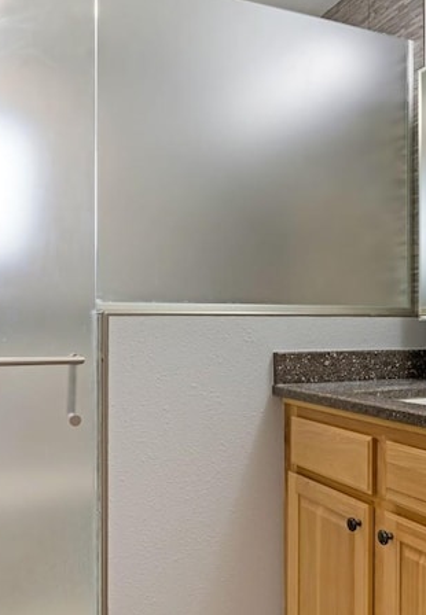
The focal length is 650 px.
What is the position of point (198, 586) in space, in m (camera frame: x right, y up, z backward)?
(-0.04, -0.77, -1.73)

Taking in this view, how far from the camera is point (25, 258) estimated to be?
1596 millimetres

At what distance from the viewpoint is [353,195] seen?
2037 mm

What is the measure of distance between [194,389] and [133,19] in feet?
3.18

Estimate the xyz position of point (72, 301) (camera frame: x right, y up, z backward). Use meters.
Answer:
(-0.35, 0.01, -1.64)

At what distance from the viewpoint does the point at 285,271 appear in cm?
191

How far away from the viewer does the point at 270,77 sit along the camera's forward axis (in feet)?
6.32

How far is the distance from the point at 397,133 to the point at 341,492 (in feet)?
3.90

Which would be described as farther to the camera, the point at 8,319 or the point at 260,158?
the point at 260,158

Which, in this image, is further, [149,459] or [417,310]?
[417,310]

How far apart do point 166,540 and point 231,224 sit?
2.88ft

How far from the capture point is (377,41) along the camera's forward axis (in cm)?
213

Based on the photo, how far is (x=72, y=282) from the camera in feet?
5.38

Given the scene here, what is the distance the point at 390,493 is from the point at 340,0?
198 cm

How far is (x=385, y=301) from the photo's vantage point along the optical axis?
2.07m

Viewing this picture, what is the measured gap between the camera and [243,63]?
189 centimetres

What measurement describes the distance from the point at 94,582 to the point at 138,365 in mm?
567

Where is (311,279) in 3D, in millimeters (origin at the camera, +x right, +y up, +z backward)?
(294, 79, -1948)

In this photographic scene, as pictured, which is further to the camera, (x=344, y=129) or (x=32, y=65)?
(x=344, y=129)

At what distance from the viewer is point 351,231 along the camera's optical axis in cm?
202

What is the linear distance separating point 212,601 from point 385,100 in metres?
1.61
